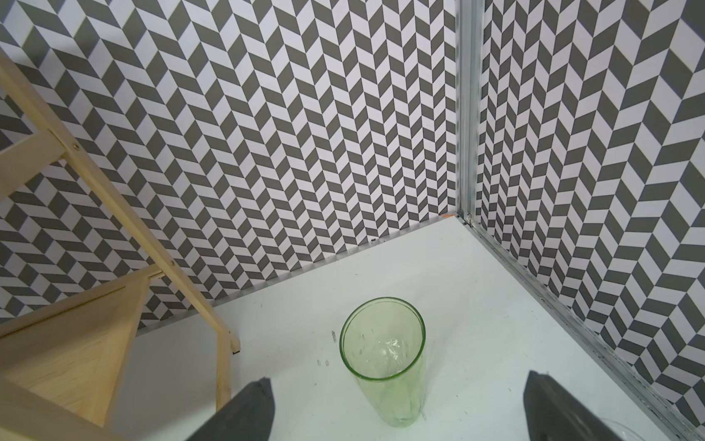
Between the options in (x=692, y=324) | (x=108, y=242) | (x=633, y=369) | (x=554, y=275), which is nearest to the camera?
(x=692, y=324)

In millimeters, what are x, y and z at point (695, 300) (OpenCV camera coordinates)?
(353, 76, 247)

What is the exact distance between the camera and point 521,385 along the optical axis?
319 mm

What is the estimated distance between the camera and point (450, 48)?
46.9 cm

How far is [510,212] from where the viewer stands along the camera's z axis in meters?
0.501

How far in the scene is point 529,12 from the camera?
0.351 metres

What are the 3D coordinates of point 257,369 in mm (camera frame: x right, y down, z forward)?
(-136, 204, 416)

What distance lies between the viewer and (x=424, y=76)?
1.577 ft

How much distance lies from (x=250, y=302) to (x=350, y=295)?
0.184 meters

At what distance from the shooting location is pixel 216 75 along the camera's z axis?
16.21 inches

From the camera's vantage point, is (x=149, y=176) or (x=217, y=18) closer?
(x=217, y=18)

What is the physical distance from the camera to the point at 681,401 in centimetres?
28.5

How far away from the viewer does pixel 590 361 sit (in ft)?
1.050

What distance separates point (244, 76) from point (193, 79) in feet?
0.209

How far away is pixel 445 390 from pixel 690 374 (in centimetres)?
27.4

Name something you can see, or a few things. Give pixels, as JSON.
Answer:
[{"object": "upright pale green tumbler", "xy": [386, 357]}]

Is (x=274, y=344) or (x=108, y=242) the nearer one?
(x=274, y=344)

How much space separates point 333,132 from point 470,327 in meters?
0.362
